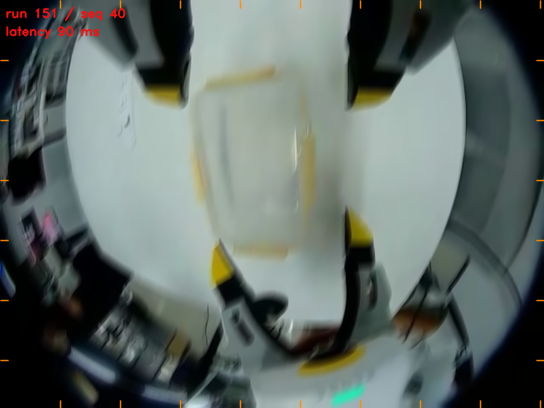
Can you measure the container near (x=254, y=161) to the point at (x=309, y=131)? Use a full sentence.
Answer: The direct distance between the container near (x=254, y=161) and the point at (x=309, y=131) works out to 7.9 cm.
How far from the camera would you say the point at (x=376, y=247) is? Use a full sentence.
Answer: From the lens, the point at (x=376, y=247) is about 24.1 cm away.
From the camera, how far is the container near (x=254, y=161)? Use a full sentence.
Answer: Seen from the camera, the container near (x=254, y=161) lies at a depth of 22.8 cm.
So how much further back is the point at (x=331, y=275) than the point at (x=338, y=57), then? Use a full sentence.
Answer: Relative to the camera, the point at (x=331, y=275) is deeper than the point at (x=338, y=57) by 11.9 cm.
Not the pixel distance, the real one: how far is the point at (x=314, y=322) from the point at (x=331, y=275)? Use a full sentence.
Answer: The direct distance between the point at (x=314, y=322) and the point at (x=331, y=275) works out to 19.4 cm.
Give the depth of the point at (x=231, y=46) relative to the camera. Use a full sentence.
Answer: From the viewpoint of this photo, the point at (x=231, y=46) is 17.4 cm away.
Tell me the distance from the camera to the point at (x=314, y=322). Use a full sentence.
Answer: Along the camera's viewing axis, the point at (x=314, y=322) is 34.9 cm out.
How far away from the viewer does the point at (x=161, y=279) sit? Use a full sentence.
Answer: The distance between the lens and the point at (x=161, y=279) is 41.2 cm.
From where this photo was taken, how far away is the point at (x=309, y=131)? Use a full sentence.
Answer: The estimated depth of the point at (x=309, y=131) from the camera is 20.1 cm.
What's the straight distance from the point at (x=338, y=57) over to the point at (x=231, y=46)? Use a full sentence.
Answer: Measured in 3D, the distance from the point at (x=338, y=57) to the point at (x=231, y=46) is 13.6 cm.
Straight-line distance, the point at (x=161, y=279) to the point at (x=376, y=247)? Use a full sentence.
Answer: From the point at (x=161, y=279) to the point at (x=376, y=247) it is 54.8 cm.
